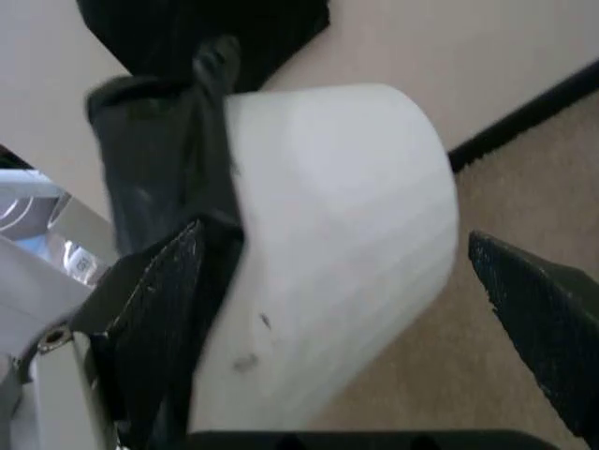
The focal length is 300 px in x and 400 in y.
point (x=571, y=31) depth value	53 cm
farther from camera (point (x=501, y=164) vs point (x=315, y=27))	point (x=501, y=164)
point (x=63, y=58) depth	57 cm
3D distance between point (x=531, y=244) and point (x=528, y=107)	22 cm
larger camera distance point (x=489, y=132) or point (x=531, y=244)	point (x=489, y=132)
